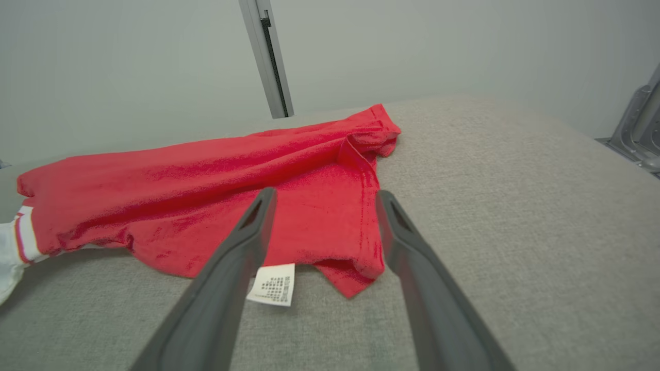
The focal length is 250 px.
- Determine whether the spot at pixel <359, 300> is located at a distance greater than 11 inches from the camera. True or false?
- false
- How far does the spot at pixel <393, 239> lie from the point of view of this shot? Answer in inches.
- Looks like 3.2 inches.
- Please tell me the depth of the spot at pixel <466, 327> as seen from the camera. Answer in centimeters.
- Around 5.5 centimeters.
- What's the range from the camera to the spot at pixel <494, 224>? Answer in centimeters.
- It's roughly 18.4 centimeters from the lens.
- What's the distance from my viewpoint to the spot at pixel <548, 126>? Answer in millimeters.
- Roughly 291 millimeters from the viewpoint.
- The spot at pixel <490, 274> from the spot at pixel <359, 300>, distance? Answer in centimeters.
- They're about 8.5 centimeters apart.
